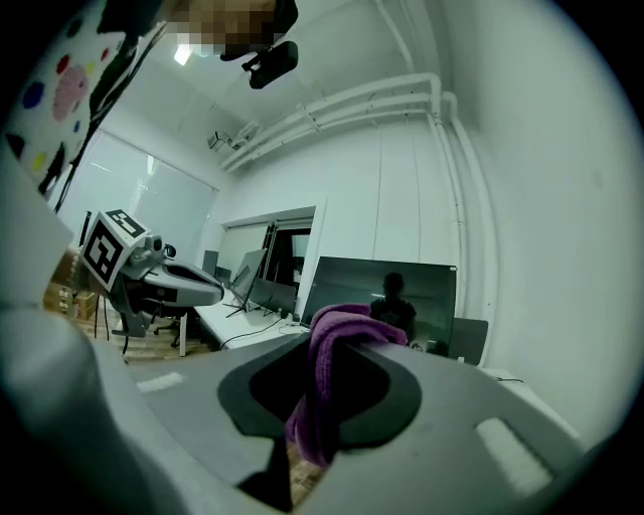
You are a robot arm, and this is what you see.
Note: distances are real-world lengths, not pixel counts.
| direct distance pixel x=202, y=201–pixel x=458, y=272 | 350.0cm. |
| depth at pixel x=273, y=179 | 201.8cm. |
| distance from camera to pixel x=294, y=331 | 87.5cm. |
